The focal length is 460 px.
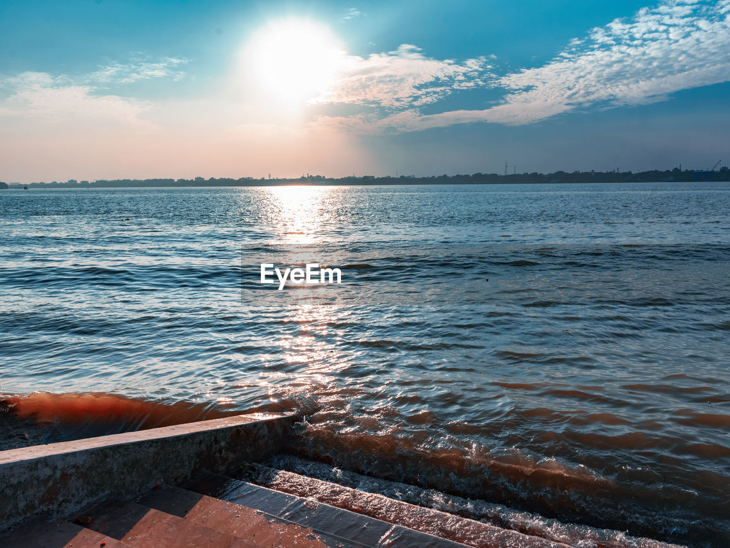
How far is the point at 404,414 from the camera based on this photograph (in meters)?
5.89

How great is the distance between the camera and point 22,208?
74.3 m

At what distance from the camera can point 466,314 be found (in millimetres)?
11310

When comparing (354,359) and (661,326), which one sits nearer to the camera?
(354,359)

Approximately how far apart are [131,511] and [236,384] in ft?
12.0

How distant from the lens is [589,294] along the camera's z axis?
13.3 m

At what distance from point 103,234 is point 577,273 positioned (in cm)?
3231

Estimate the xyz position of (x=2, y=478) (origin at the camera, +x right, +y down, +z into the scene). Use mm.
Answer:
(-2333, 1313, 2981)

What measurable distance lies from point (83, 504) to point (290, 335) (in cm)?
652

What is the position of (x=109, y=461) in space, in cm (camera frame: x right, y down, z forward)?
(-191, 140, 346)

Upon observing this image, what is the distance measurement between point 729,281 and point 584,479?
1440 cm

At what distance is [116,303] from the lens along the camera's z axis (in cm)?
1266

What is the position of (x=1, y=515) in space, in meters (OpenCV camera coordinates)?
(-2.34, 1.55, 2.98)

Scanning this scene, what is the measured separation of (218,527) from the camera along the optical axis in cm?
319

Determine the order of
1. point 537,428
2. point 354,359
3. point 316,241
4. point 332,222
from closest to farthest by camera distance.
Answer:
point 537,428, point 354,359, point 316,241, point 332,222

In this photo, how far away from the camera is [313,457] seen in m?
4.94

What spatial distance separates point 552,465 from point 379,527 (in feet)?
7.41

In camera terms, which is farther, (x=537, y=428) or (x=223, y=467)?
(x=537, y=428)

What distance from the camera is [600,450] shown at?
5.02 meters

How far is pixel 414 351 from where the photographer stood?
337 inches

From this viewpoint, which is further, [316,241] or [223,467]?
[316,241]

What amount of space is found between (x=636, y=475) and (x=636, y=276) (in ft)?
44.5

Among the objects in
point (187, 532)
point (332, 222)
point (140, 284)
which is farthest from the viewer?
point (332, 222)
